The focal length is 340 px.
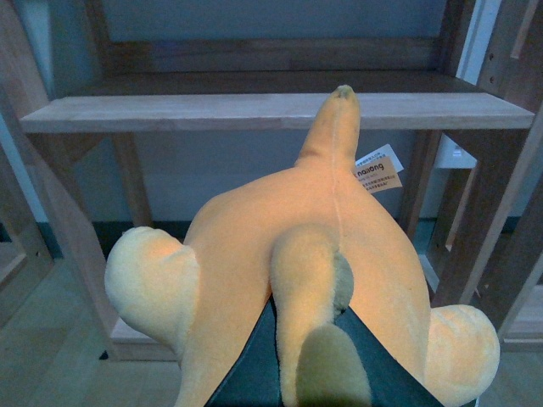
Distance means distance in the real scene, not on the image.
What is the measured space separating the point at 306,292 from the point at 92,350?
0.839m

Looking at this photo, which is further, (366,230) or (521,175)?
(521,175)

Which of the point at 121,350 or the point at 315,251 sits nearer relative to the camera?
the point at 315,251

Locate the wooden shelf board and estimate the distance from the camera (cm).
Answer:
[254,109], 43.7 cm

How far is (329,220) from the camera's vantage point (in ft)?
0.471

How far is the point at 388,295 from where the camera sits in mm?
126

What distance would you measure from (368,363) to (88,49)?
690mm

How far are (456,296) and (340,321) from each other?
61.2 cm

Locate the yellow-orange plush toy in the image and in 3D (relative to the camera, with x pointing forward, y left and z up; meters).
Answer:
[280,247], at (0.094, -0.002, -0.011)

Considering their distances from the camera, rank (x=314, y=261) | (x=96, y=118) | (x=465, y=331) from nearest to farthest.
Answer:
(x=314, y=261) < (x=465, y=331) < (x=96, y=118)

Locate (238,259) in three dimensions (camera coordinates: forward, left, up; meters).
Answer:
(0.132, 0.013, -0.020)

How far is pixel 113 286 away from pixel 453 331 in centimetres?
15.5

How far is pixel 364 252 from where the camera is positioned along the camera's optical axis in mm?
136

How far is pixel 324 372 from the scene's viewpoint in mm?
61

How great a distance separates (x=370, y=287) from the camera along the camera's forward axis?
12.3 centimetres

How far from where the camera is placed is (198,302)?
0.132 m

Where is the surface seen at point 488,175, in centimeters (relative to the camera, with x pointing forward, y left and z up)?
(48.9, -31.6, 4.5)

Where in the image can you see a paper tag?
[376,173]

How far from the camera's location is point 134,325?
0.470ft

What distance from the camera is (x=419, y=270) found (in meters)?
0.157
